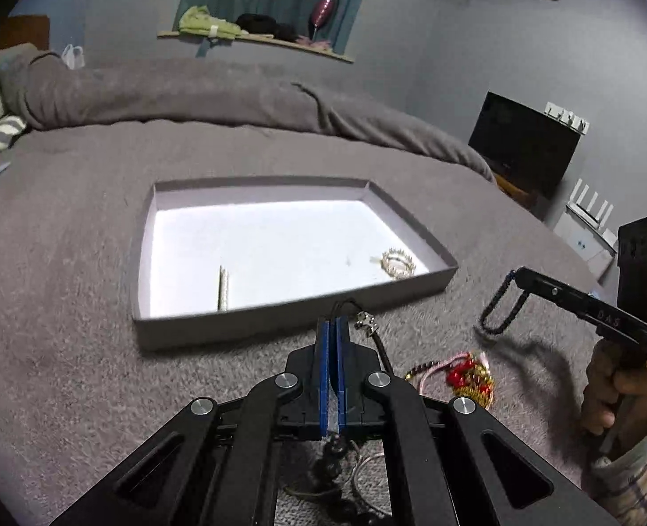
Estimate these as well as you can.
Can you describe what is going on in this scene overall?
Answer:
I'm looking across a bed with grey bedding in a grey-walled room. A shallow box with a white inside lies on the bed, with bracelets in and around it. On the right, a hand is holding another black gripper that has a dark beaded bracelet at its tip.
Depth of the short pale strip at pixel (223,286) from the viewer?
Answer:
215 mm
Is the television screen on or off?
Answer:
Off, the screen is dark
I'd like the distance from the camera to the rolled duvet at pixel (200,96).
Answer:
540 mm
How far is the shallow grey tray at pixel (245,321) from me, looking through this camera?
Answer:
168 mm
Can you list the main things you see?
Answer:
Shallow box, bracelets, grey bedding, TV, grippers, a hand
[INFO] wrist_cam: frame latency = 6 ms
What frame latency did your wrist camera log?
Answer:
The logged frame latency was 6 ms.
